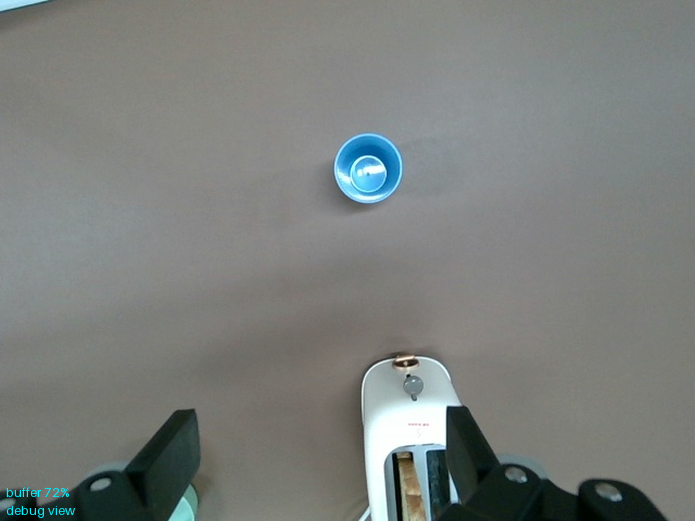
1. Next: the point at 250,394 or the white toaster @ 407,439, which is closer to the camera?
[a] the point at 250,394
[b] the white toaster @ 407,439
[b]
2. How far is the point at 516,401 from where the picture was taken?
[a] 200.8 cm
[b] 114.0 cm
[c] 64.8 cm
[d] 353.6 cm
[c]
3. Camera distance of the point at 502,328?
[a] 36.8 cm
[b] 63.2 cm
[b]
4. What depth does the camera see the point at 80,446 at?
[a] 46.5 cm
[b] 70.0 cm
[b]
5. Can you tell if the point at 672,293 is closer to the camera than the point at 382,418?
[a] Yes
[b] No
[b]
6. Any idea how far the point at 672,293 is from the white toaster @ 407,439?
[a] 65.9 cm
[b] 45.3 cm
[b]
